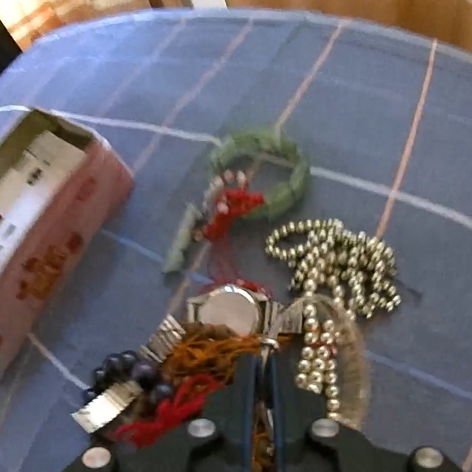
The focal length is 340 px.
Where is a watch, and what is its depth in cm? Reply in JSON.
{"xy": [248, 312], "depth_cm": 17.1}
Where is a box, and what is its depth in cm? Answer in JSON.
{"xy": [15, 275], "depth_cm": 17.5}
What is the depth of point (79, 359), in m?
0.184
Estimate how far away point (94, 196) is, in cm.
20.3
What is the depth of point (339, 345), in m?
0.162
